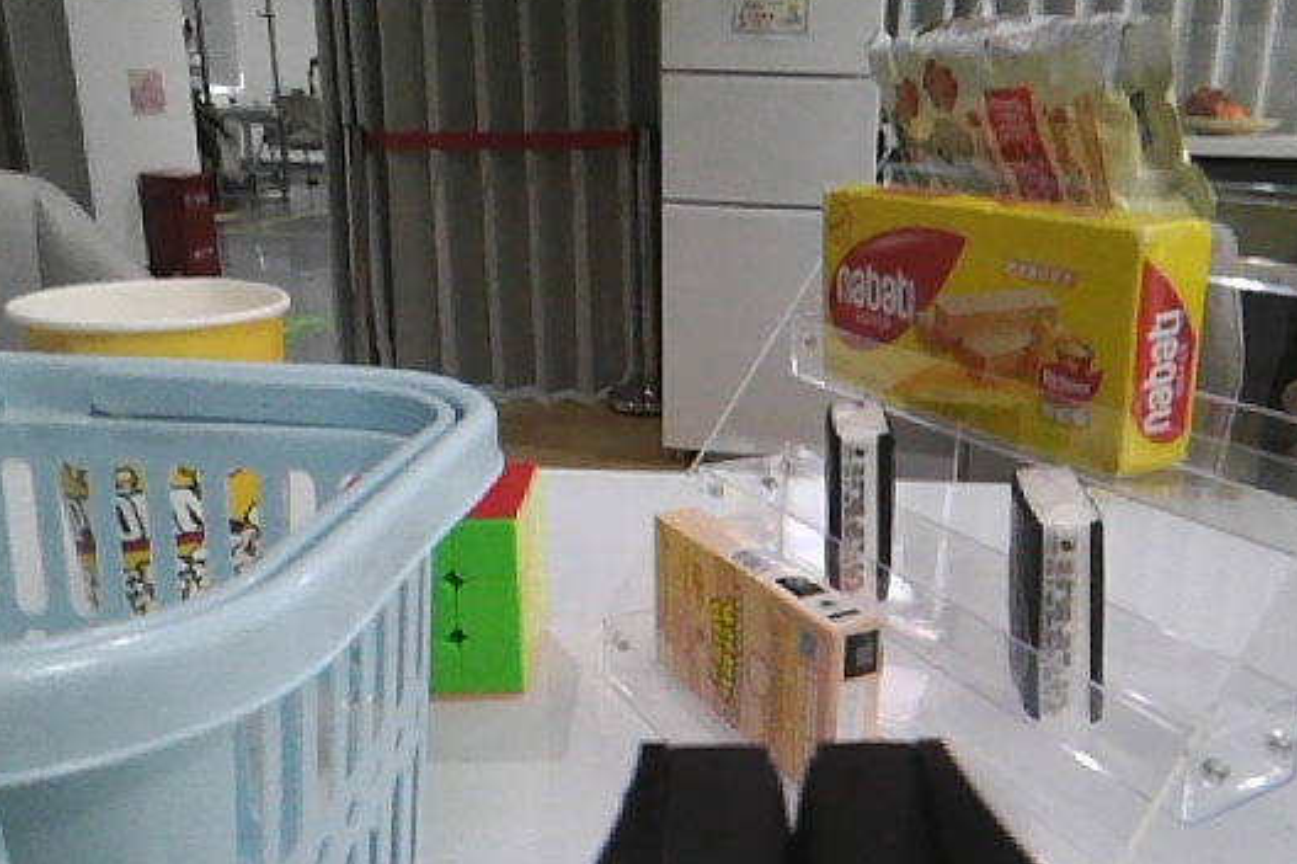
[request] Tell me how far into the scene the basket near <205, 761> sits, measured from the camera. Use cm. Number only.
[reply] 23.0
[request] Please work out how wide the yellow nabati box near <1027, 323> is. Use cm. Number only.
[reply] 9.4
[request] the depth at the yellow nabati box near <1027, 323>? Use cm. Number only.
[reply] 47.5
